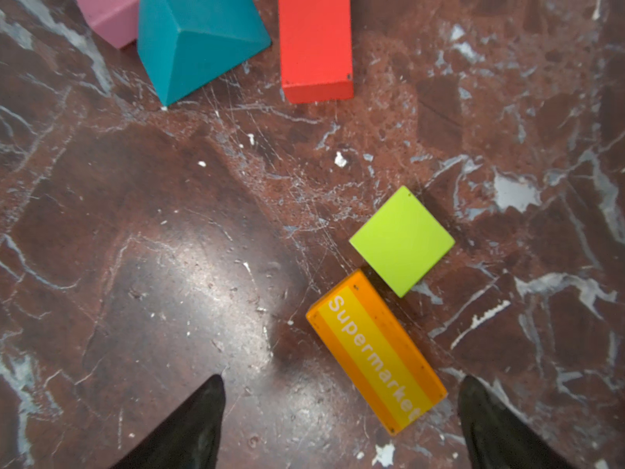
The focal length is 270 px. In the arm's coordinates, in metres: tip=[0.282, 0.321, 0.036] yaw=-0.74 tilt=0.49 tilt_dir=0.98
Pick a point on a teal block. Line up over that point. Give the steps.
Teal block: at (195, 36)
Spot straight below the gripper: (338, 368)
Gap right in the picture ~ -0.053 m
Gap up in the picture ~ 0.122 m
Picture right, in the arm's axes = (cos(yaw), sin(yaw)) = (cos(-0.74), sin(-0.74)) = (0.738, -0.674)
Picture up, in the arm's axes = (-sin(yaw), cos(yaw)) = (0.674, 0.738)
Move = gap right * picture right + gap up * picture up = -0.053 * (0.738, -0.674) + 0.122 * (0.674, 0.738) = (0.043, 0.126) m
Target = tip + move = (0.282, 0.321) + (0.043, 0.126) = (0.325, 0.447) m
Distance to move = sqrt(0.043**2 + 0.126**2) = 0.133 m
Lined up to begin with (within 0.02 m)? 0.133 >= 0.02, so no
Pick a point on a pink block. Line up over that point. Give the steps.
Pink block: at (104, 22)
Spot straight below the gripper: (338, 368)
Gap right in the picture ~ -0.099 m
Gap up in the picture ~ 0.136 m
Picture right, in the arm's axes = (cos(yaw), sin(yaw)) = (cos(-0.74), sin(-0.74)) = (0.738, -0.674)
Picture up, in the arm's axes = (-sin(yaw), cos(yaw)) = (0.674, 0.738)
Move = gap right * picture right + gap up * picture up = -0.099 * (0.738, -0.674) + 0.136 * (0.674, 0.738) = (0.019, 0.167) m
Target = tip + move = (0.282, 0.321) + (0.019, 0.167) = (0.301, 0.488) m
Distance to move = sqrt(0.019**2 + 0.167**2) = 0.168 m
Lined up to begin with (within 0.02 m)? 0.168 >= 0.02, so no
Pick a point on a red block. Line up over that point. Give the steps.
Red block: at (315, 22)
Spot straight below the gripper: (338, 368)
Gap right in the picture ~ -0.008 m
Gap up in the picture ~ 0.132 m
Picture right, in the arm's axes = (cos(yaw), sin(yaw)) = (cos(-0.74), sin(-0.74)) = (0.738, -0.674)
Picture up, in the arm's axes = (-sin(yaw), cos(yaw)) = (0.674, 0.738)
Move = gap right * picture right + gap up * picture up = -0.008 * (0.738, -0.674) + 0.132 * (0.674, 0.738) = (0.083, 0.103) m
Target = tip + move = (0.282, 0.321) + (0.083, 0.103) = (0.365, 0.424) m
Distance to move = sqrt(0.083**2 + 0.103**2) = 0.132 m
Lined up to begin with (within 0.02 m)? 0.132 >= 0.02, so no
